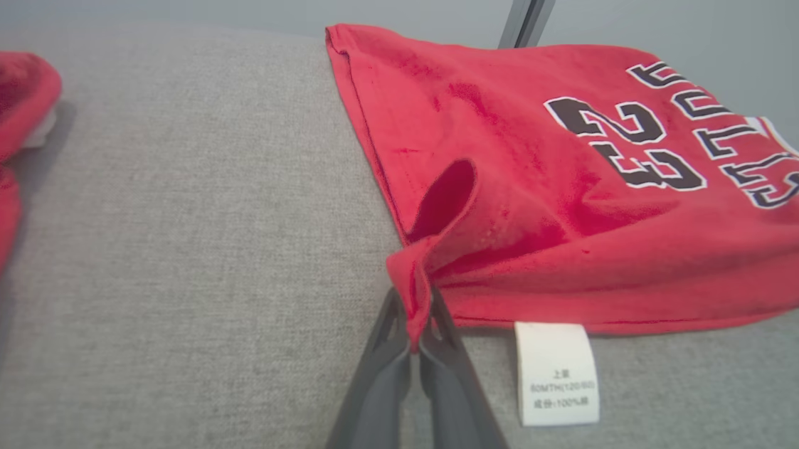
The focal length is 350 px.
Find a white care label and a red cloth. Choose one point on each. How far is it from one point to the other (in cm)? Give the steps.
White care label: pixel (558, 373), depth ~ 10.9 cm
Red cloth: pixel (611, 207), depth ~ 15.1 cm
Difference across the image ~ 7.2 cm
Depth difference = 15.1 - 10.9 = 4.2 cm
Distance = sqrt(difference across the image**2 + depth difference**2) = sqrt(7.2**2 + 4.2**2) = 8.3 cm
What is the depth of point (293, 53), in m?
0.240
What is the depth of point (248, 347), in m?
0.103
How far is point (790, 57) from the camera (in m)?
0.629
